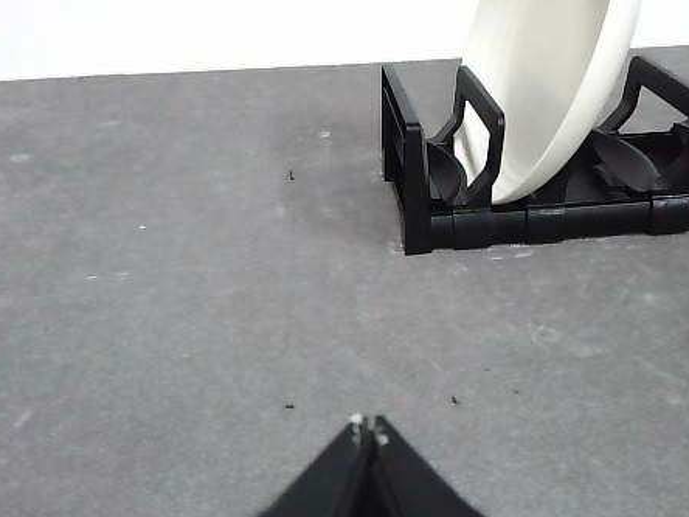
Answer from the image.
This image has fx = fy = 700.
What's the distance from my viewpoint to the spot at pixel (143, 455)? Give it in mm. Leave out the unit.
287

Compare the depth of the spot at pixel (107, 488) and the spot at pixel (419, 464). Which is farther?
spot at pixel (107, 488)

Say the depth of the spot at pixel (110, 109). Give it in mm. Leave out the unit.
658

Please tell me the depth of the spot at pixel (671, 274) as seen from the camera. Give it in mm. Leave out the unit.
387

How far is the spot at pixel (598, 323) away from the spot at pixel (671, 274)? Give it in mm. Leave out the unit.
69

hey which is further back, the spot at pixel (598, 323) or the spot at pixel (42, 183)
spot at pixel (42, 183)

